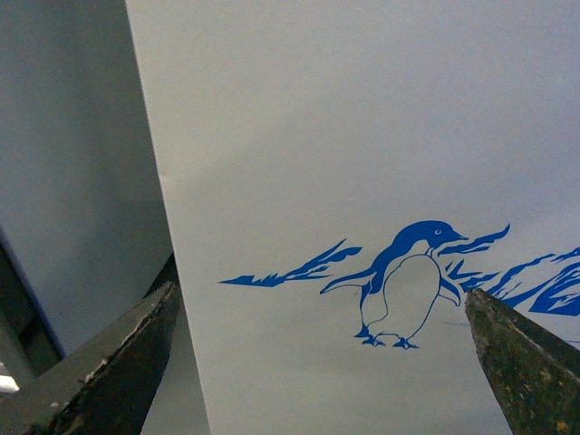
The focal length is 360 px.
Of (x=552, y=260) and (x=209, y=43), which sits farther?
(x=552, y=260)

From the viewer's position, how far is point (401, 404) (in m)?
0.308

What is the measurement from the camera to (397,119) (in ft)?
0.655

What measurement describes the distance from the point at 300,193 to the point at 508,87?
12.6 centimetres

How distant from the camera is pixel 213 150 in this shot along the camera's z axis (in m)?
0.216

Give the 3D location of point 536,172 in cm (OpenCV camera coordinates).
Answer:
(14.3, -2.9, 20.7)

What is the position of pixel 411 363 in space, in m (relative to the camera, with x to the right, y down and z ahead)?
(0.097, 0.111, 0.284)

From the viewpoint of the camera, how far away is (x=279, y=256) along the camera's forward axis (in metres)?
0.250

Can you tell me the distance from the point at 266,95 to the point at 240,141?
0.101 feet

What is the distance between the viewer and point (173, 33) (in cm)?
18.9

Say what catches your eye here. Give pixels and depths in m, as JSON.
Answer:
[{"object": "blue penguin", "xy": [408, 285], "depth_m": 0.252}]

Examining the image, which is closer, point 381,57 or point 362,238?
point 381,57

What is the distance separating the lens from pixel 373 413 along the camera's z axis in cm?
31.8

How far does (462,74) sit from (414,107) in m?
0.028

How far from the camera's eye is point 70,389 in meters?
0.062

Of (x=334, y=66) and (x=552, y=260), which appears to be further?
(x=552, y=260)

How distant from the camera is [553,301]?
9.70 inches

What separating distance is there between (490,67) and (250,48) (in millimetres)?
124
